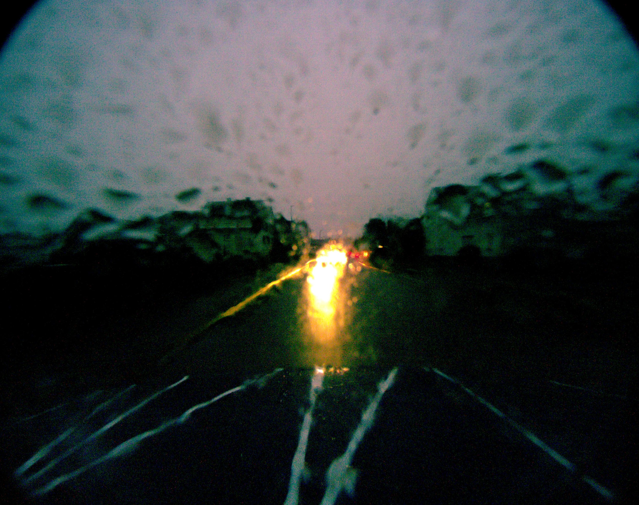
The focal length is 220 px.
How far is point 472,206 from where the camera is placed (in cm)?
2119

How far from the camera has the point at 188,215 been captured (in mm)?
37234

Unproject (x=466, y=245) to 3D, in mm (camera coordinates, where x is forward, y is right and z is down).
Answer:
(22402, 14564, -952)

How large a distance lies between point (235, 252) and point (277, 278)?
21.6 m

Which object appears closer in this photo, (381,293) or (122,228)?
(381,293)

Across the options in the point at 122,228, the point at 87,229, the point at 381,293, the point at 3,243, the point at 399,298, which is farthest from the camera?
the point at 122,228

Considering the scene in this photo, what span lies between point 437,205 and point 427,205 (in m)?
2.26

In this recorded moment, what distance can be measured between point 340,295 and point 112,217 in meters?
50.4

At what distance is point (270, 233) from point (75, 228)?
29891mm

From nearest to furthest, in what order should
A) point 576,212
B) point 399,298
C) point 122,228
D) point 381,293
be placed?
point 399,298 < point 381,293 < point 576,212 < point 122,228

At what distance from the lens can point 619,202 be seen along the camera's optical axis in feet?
86.9

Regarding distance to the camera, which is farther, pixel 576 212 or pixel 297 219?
pixel 297 219

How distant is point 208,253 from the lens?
93.3ft

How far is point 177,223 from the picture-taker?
36010mm

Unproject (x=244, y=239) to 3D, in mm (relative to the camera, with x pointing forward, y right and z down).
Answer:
(33005, -11246, -2223)

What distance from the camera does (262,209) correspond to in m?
35.6

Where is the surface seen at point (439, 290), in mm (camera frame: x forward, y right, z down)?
(9741, 5144, 1547)

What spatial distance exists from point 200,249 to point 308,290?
2361cm

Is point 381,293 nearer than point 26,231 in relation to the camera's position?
Yes

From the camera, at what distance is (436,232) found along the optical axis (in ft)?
90.2

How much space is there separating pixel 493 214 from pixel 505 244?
2634mm

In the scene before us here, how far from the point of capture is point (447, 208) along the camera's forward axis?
2510cm

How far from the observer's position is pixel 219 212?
3426 centimetres
